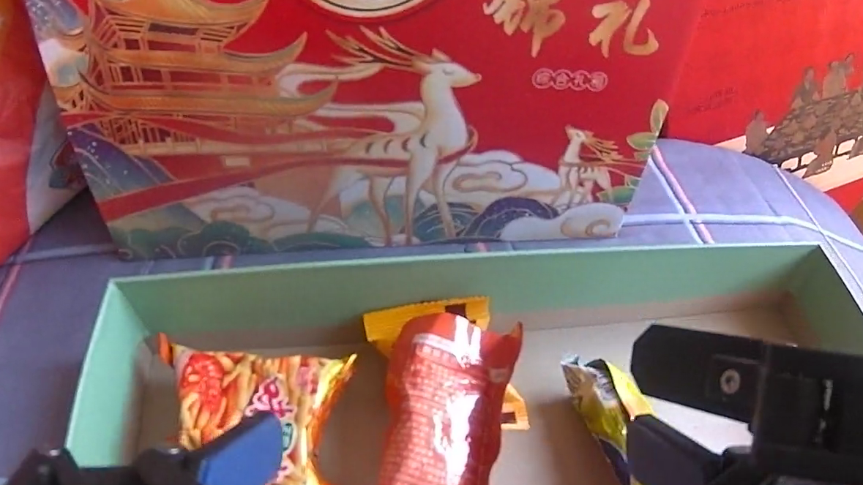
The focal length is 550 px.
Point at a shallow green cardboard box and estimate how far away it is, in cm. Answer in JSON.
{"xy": [103, 372], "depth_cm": 19.5}
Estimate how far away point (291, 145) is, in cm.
25.5
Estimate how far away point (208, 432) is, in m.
0.185
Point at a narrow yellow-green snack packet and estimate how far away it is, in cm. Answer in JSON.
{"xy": [601, 401], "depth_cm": 22.8}
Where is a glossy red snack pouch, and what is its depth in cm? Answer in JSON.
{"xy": [440, 438], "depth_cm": 20.0}
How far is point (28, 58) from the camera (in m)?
0.232
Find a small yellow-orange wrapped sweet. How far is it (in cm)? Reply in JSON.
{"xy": [383, 325], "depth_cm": 24.3}
